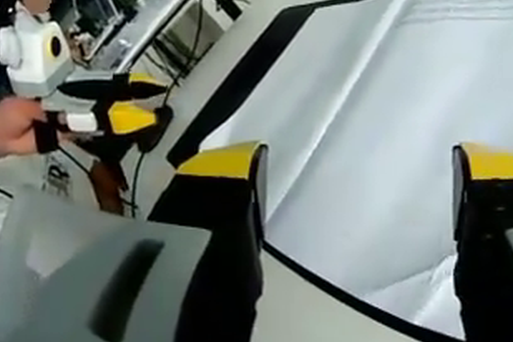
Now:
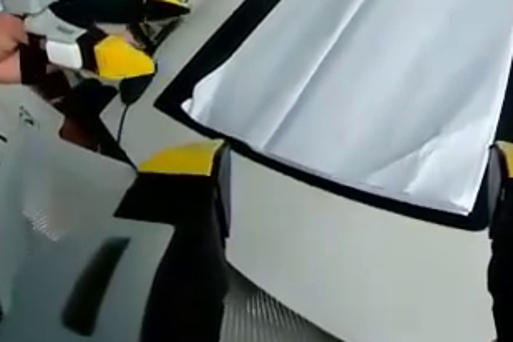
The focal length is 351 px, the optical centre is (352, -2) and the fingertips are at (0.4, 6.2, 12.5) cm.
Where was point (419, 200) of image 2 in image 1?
[437, 327]
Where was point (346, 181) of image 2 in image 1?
[355, 292]
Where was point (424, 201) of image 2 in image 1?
[441, 330]
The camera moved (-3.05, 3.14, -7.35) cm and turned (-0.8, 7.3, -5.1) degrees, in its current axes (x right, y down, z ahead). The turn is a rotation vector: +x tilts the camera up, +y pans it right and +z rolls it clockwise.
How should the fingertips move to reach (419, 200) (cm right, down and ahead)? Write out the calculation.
In image 1: (437, 327)
Lens distortion: too large to triangulate
Depth ≈ 19.4 cm
Right of the camera ≈ 4.2 cm
Down from the camera ≈ 12.9 cm
From the fingertips = (right, down, depth) - fingertips = (4.2, 12.9, 19.4) - (0.4, 6.2, 12.5) = (3.8, 6.7, 6.9) cm
Would the fingertips close on that exact spot? no
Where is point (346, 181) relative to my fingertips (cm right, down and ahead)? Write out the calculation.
In image 1: (355, 292)
Lens distortion: too large to triangulate
Depth ≈ 22.8 cm
Right of the camera ≈ -0.5 cm
Down from the camera ≈ 13.3 cm
From the fingertips = (right, down, depth) - fingertips = (-0.5, 13.3, 22.8) - (0.4, 6.2, 12.5) = (-0.9, 7.1, 10.3) cm
Would the fingertips close on that exact spot? no
